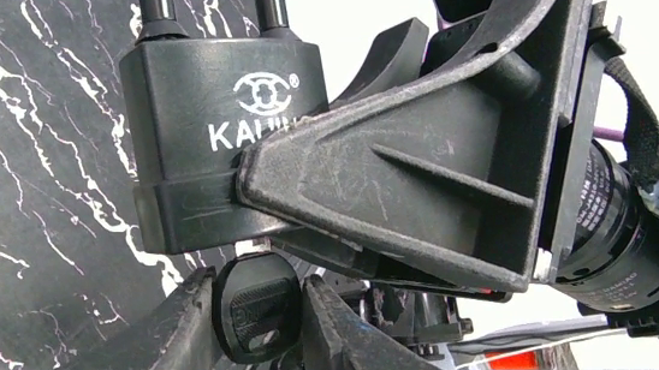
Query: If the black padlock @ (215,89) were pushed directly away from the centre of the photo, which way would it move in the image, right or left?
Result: left
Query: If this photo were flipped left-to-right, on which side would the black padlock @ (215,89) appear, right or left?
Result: right
